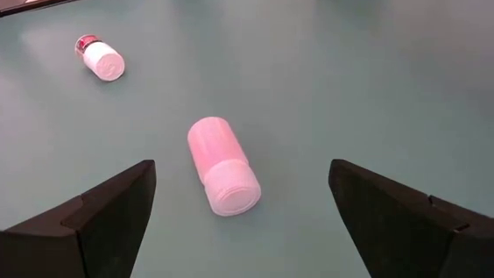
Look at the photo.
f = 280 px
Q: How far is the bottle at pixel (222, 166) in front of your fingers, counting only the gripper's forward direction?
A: 55 mm
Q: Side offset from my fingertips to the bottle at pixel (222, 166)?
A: left: 6 mm
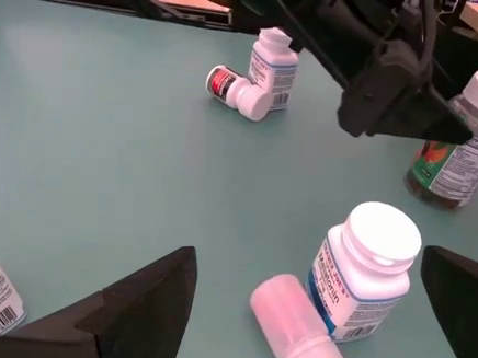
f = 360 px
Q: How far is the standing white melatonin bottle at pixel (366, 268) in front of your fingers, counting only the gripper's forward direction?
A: 57 mm
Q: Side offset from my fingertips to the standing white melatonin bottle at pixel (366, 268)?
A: right: 35 mm
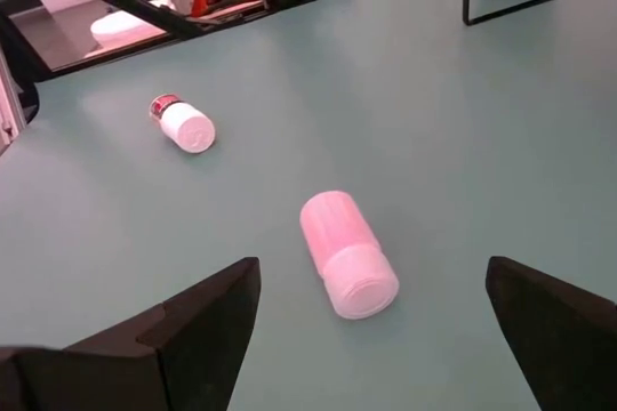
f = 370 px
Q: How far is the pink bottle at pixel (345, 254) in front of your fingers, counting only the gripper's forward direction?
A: 56 mm
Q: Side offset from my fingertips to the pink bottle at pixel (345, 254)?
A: left: 7 mm
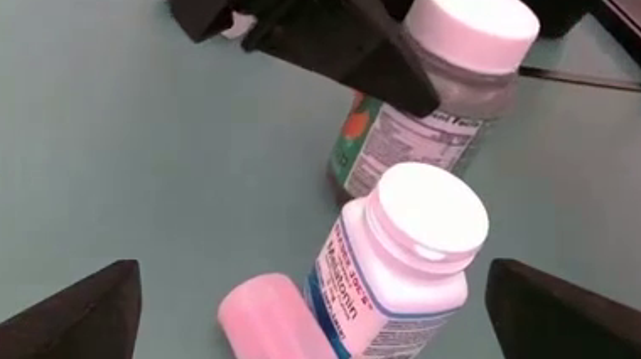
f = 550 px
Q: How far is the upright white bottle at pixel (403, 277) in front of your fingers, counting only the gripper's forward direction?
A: 60 mm
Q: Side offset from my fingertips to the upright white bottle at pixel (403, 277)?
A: right: 36 mm
